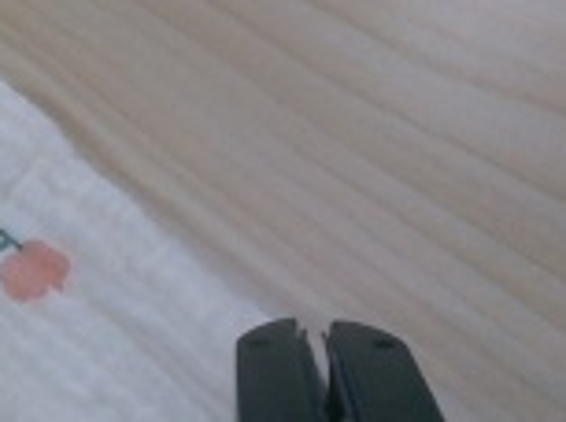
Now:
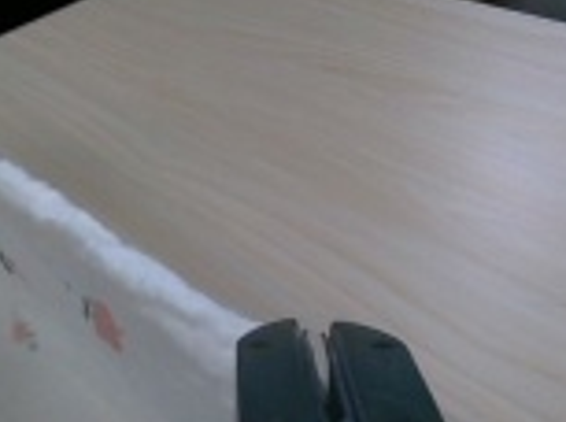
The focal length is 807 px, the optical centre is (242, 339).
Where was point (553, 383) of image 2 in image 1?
[560, 117]
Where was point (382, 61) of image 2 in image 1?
out of view
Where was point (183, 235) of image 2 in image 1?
out of view
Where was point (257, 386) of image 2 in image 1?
on the gripper
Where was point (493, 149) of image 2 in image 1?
out of view
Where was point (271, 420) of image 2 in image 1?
on the gripper
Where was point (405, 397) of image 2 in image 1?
on the gripper
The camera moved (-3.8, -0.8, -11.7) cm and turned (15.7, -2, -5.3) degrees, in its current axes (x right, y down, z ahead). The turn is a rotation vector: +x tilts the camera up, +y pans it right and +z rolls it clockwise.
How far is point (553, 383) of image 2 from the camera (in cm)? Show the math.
Match in image 1: (560, 117)
Lens distortion: small
Corrected for the turn = (560, 117) rotated by (-15.7, 2, 5.3) degrees = (591, 372)
Shift in x = 591 - 553 = 38 px
Pixels from centre = 591 - 242 = 349 px
Depth = (focal length · move right - pixels from centre · move ahead) / shift = (807 · (-3.8) - 349 · (-11.7)) / 38 = (-3066.6 - (-4083.3)) / 38 = 1016.7 / 38 = 26.8 cm
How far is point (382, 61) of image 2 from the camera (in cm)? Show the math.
Match in image 1: out of view, so can't triangulate
Depth by eye ≈ 46.4 cm
